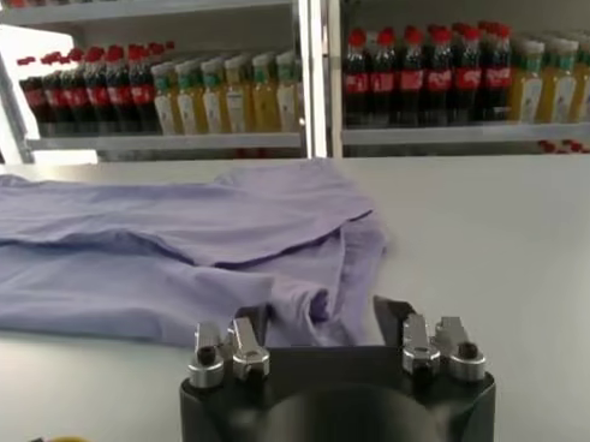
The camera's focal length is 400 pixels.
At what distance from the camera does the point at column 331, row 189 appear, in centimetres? Roughly 48.7 centimetres.
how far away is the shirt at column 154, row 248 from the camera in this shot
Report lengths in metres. Looks like 0.371 metres.
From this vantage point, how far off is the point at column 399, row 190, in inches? Maybe 18.6 inches.
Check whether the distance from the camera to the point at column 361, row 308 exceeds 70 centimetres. No.
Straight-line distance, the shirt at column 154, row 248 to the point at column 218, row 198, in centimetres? I get 12.8 centimetres.
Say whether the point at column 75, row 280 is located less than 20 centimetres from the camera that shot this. No.
